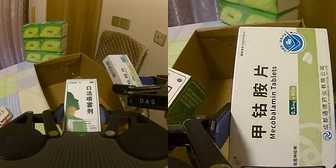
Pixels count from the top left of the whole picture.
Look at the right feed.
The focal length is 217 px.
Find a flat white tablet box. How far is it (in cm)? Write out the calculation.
Position in the image: (283, 96)
Edge pixels: (231, 96), (333, 97)
Size in the image = sqrt((333 - 231)^2 + (97 - 96)^2) = 102 px
Actual size ≈ 6.3 cm
Depth = focal length * actual size / size in the image = 217 * 6.3 / 102 = 13.4 cm
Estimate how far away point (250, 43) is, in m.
0.146
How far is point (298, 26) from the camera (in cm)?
40.1
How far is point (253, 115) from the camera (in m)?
0.124
